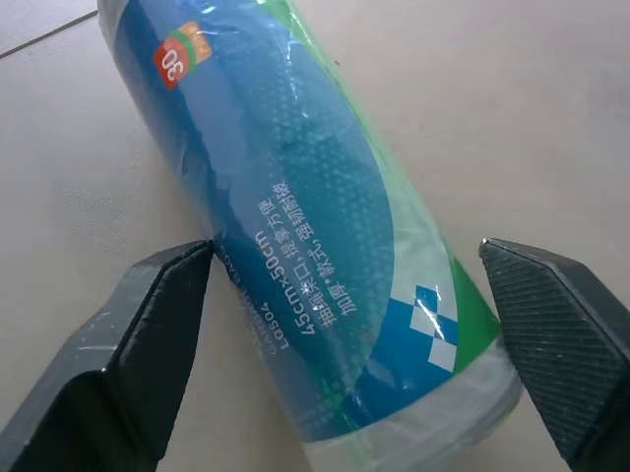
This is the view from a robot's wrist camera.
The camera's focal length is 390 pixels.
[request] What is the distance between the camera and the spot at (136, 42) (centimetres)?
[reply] 10.4
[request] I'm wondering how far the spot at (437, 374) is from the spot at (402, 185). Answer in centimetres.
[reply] 4.2
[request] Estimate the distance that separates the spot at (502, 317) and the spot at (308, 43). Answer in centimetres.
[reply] 8.3
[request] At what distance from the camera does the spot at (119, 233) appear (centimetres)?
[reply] 12.7
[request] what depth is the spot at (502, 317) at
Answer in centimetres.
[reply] 8.8
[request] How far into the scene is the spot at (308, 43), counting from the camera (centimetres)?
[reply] 10.1
